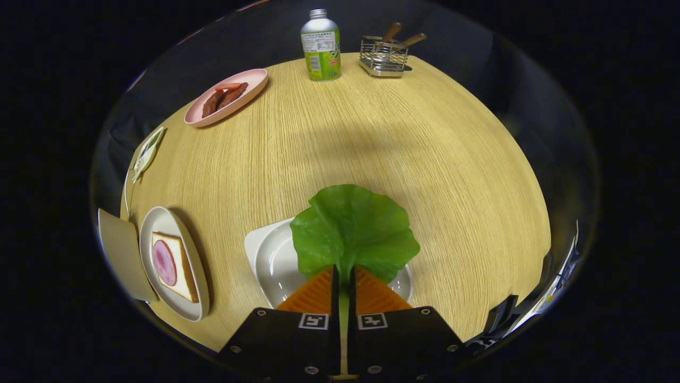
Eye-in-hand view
Input: which is nearer, the white tray at (265, 255) or the point at (251, 197)
Output: The white tray at (265, 255)
Input: Report the depth value at the wooden table at (425, 159). Roughly is fine.
Output: 0.19 meters
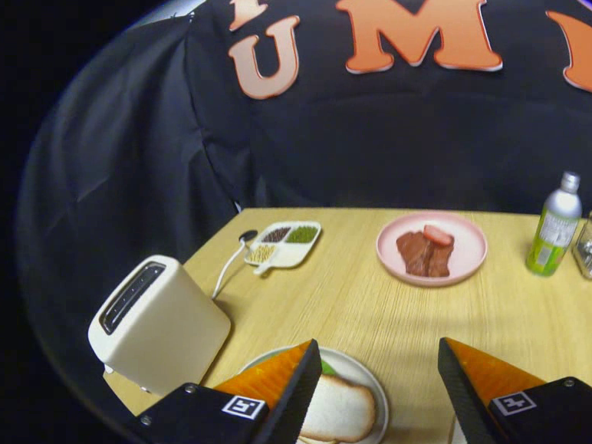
Input: which is nearer, the point at (529, 277) or the white plate at (373, 386)
Output: The white plate at (373, 386)
Input: Report the depth value at the green-labelled bottle at (555, 225). Roughly is fine.
Output: 0.20 meters
